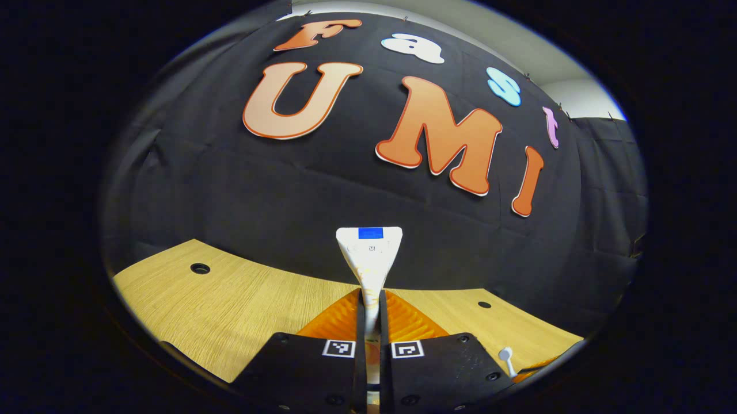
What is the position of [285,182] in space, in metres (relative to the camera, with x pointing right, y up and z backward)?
(-0.215, 0.083, -0.436)

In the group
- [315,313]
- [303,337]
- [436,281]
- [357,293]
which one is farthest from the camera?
[436,281]

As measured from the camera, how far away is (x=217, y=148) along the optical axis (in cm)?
38.3

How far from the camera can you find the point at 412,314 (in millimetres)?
98

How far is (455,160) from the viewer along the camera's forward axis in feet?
1.537

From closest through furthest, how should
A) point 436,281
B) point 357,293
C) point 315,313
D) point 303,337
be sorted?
point 303,337, point 357,293, point 315,313, point 436,281

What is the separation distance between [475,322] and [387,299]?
1.616 feet

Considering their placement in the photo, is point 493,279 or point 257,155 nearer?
point 257,155

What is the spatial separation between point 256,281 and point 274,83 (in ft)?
2.118

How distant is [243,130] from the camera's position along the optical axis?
391 mm

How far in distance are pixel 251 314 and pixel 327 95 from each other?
612mm

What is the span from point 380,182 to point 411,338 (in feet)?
1.386

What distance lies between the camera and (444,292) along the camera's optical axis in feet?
1.882

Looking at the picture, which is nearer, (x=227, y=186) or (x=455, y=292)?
(x=227, y=186)

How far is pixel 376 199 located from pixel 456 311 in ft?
1.511

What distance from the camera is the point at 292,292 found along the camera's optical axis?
15.57 inches

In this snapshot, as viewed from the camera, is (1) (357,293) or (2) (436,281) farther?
(2) (436,281)

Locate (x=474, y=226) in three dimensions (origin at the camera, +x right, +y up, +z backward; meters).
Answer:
(0.347, -0.057, -0.535)

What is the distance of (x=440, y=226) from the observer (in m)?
0.508

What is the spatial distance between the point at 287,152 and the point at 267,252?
0.322 m

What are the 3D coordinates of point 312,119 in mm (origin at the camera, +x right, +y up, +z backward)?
(-143, 265, -404)

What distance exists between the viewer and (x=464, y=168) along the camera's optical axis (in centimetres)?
47.6

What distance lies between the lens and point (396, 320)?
9.2 cm
